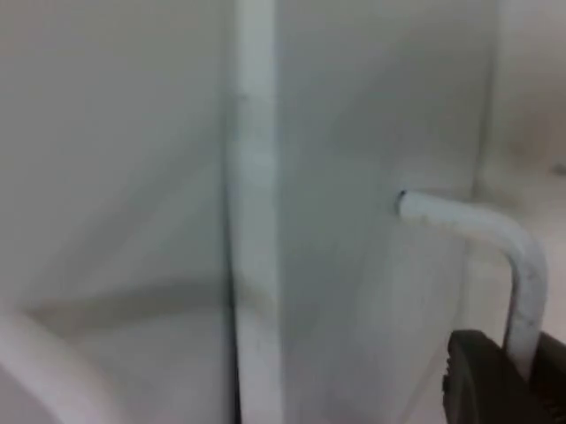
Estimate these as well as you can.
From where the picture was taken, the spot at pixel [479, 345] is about 109 millimeters away.
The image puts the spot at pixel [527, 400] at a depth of 88 millimeters.
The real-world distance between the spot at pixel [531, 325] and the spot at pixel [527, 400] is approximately 27 millimeters.
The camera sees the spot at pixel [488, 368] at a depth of 99 millimeters.
